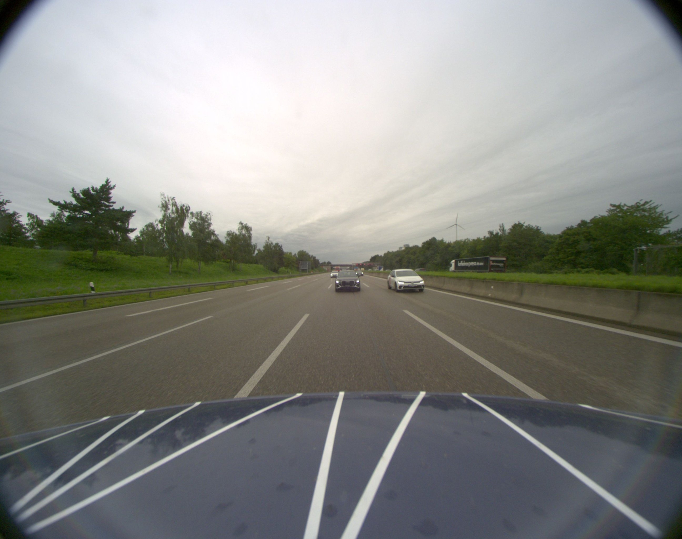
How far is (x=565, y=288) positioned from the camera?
7442mm

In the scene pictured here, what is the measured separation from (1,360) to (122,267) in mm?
31464

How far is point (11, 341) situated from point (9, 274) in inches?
774

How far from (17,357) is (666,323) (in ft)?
45.3

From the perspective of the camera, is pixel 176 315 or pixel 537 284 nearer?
pixel 537 284

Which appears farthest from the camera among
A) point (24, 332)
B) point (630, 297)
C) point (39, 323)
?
point (39, 323)

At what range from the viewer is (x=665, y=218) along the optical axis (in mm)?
32336

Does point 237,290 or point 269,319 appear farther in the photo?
point 237,290

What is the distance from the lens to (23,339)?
6731mm

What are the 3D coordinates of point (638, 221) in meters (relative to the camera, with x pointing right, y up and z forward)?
(40.53, 6.85, 32.82)

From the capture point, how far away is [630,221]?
3251cm

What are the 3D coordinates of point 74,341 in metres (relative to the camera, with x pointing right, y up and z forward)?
(-7.21, -1.87, 6.46)

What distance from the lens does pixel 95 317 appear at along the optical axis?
10179mm

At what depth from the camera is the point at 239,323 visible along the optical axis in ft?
26.2

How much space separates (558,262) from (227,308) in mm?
52862

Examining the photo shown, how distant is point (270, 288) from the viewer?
24.5 m

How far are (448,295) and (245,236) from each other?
5701 cm

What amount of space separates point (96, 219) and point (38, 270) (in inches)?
276

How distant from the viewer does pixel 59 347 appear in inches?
234

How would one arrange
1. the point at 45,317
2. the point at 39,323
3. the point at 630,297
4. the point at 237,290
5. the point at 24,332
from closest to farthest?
the point at 630,297, the point at 24,332, the point at 39,323, the point at 45,317, the point at 237,290

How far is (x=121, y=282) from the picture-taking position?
77.4ft

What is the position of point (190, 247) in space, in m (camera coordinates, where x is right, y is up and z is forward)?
(-22.66, 3.68, 35.67)

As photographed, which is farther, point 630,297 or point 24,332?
point 24,332
